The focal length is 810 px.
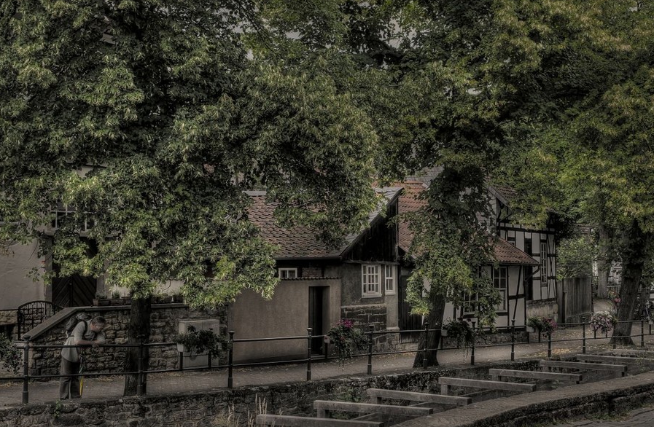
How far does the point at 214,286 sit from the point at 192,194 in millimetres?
1663

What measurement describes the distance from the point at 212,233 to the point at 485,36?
8.59 meters

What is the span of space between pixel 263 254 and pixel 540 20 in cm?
827

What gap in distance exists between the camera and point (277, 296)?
21501mm

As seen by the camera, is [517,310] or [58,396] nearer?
[58,396]

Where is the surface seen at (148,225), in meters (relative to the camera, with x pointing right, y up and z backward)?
(-2.96, -0.20, -13.47)

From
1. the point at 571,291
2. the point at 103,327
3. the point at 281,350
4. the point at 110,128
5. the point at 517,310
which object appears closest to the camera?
the point at 110,128

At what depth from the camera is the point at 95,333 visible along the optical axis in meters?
15.6

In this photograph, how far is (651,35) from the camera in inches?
733

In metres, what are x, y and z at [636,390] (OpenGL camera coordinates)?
(4.99, -2.85, -13.01)

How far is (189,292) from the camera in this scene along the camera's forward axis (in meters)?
13.8

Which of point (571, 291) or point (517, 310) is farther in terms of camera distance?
point (571, 291)

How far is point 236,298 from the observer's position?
20.5 meters

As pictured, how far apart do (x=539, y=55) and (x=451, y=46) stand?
224 centimetres

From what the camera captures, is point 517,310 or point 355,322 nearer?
point 355,322

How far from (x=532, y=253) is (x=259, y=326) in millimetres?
18530

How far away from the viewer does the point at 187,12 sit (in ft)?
48.4

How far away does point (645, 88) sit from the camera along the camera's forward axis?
18782mm

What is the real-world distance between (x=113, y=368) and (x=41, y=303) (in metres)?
4.82

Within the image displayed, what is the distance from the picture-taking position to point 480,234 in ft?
64.8

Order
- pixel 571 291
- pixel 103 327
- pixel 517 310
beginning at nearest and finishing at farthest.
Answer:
pixel 103 327 → pixel 517 310 → pixel 571 291

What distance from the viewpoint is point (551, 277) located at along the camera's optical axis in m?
37.3

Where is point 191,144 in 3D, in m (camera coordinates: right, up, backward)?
(-2.24, 1.14, -13.41)
